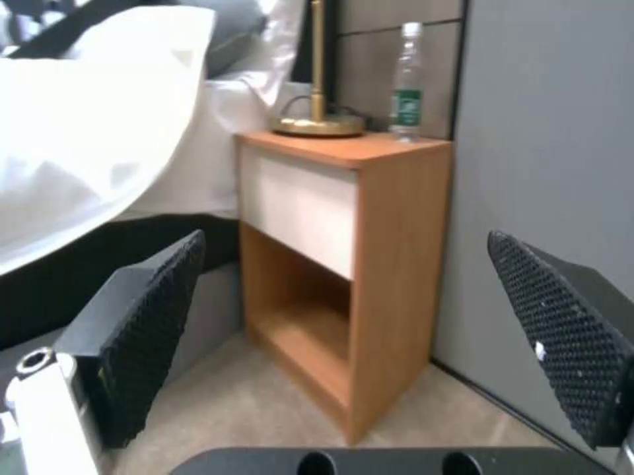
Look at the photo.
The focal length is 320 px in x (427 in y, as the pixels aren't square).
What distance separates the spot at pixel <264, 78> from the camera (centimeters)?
About 76.0 centimeters.
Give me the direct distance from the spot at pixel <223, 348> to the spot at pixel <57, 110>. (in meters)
Somewhere around 0.563 meters.
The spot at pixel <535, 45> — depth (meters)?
About 0.565 meters.
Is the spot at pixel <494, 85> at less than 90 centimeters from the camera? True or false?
true
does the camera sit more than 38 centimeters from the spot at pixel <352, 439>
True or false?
true
